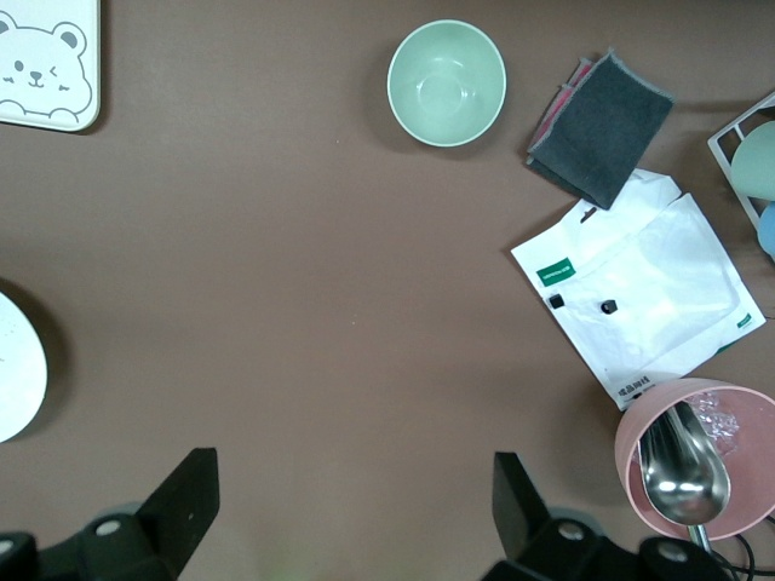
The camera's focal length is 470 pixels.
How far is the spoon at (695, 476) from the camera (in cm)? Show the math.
True span: about 9.7 cm
Opposite edges: (650, 502), (722, 462)
Span in pixels = sqrt((722 - 650)^2 + (502 - 462)^2) = 82 px
Depth = focal length * true span / span in pixels = 470 * 9.7 / 82 = 55.6 cm
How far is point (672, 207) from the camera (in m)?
0.546
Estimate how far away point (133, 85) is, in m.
0.510
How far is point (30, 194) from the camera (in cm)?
53.2
